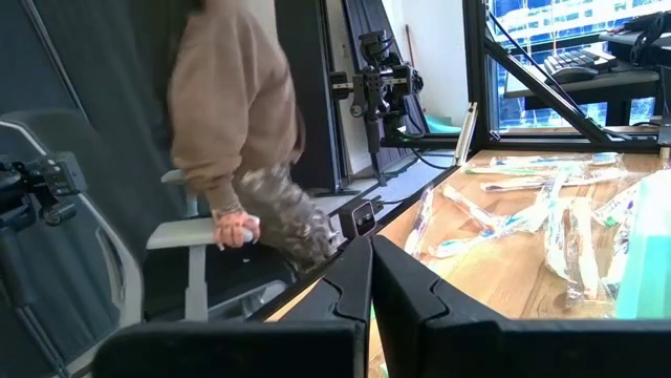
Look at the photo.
Operator: the camera and the point at [448, 195] less than 30 cm apart?
Robot: no
Operator: Now determine: the point at [437, 81] or the point at [73, 27], which is farther from the camera?
Robot: The point at [437, 81] is the more distant one.
Operator: Please tell me whether the point at [469, 62] or the point at [604, 81] is farther from the camera.
Robot: The more distant is the point at [604, 81].
